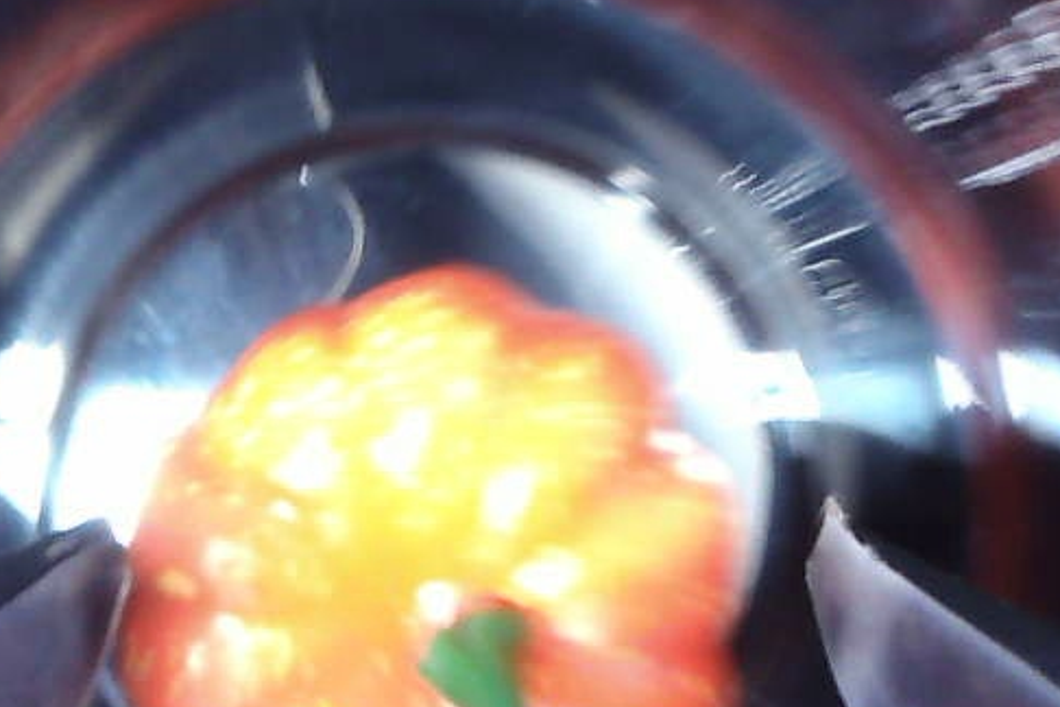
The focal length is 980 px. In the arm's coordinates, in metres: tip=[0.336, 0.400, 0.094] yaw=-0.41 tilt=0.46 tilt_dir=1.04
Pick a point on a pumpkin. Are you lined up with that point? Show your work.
Pumpkin: at (432, 544)
Spot straight below the gripper: (470, 536)
Offset right in the picture ~ -0.006 m
Offset up in the picture ~ 0.002 m
Picture right, in the arm's axes = (cos(yaw), sin(yaw)) = (cos(-0.41), sin(-0.41)) = (0.917, -0.399)
Picture up, in the arm's axes = (-sin(yaw), cos(yaw)) = (0.399, 0.917)
Move = offset right * picture right + offset up * picture up = -0.006 * (0.917, -0.399) + 0.002 * (0.399, 0.917) = (-0.005, 0.004) m
Target = tip + move = (0.336, 0.400) + (-0.005, 0.004) = (0.331, 0.404) m
Length of the move = sqrt((-0.005)**2 + 0.004**2) = 0.006 m
Lined up (within 0.02 m)? 0.006 < 0.02, so yes
